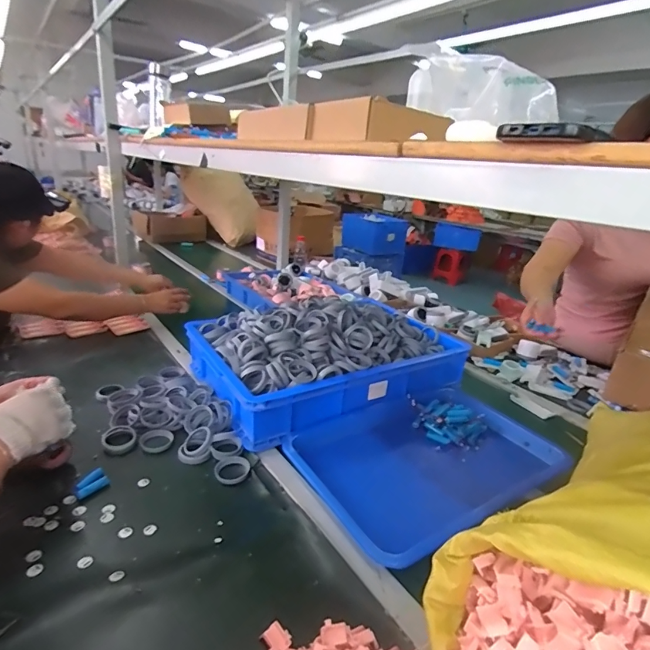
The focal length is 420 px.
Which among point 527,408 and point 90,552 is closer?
point 90,552

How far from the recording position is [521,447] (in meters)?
0.851

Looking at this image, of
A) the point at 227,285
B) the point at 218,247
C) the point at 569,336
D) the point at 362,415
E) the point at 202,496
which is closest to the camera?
the point at 202,496

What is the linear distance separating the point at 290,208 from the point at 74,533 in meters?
1.546

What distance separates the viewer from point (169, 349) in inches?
47.91

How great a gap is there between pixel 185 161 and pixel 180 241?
5.843ft

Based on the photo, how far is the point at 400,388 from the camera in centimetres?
96.1

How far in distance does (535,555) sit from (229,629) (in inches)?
14.34

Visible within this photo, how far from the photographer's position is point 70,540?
60.8 cm

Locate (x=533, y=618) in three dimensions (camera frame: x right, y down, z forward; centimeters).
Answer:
(18.3, 25.8, 37.3)

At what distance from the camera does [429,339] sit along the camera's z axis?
3.561ft

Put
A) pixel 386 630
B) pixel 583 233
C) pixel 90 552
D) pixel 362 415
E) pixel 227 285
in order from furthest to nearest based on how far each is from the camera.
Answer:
pixel 227 285, pixel 583 233, pixel 362 415, pixel 90 552, pixel 386 630

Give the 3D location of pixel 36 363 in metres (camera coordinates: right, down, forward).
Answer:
(-0.758, 0.101, 1.112)

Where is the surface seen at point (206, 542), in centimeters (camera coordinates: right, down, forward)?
(-17.3, 31.7, 61.7)

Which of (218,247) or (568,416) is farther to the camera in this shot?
(218,247)

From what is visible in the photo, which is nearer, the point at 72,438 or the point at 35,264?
the point at 72,438

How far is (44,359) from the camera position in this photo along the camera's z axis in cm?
114.4

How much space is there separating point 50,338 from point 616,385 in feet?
5.043

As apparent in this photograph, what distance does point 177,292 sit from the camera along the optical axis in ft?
4.294

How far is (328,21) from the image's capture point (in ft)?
5.475

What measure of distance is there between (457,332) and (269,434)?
765mm

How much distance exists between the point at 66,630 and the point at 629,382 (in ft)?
3.802

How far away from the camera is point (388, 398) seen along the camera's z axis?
948 millimetres
